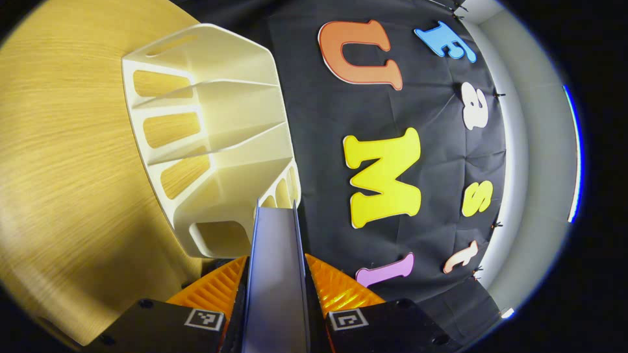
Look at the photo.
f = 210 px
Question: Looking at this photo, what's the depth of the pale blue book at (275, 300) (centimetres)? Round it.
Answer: 9cm

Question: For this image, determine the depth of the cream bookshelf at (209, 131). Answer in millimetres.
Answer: 370mm

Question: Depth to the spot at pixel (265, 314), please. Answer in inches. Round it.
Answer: 3in

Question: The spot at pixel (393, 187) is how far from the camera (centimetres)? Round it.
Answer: 68cm

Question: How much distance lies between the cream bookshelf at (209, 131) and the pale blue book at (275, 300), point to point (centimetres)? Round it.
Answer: 38cm

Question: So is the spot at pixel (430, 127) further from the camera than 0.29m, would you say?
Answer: yes

